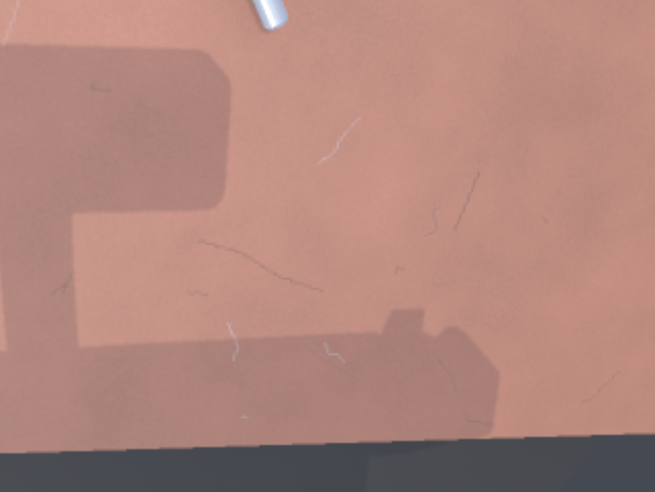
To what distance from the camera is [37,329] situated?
19.4 cm

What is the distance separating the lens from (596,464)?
669 mm

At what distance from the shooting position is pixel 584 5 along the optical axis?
0.219m

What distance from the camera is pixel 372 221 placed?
21.7 cm

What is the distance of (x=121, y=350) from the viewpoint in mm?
204

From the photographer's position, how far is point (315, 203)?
0.689ft

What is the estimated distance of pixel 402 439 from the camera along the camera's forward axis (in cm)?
24.5
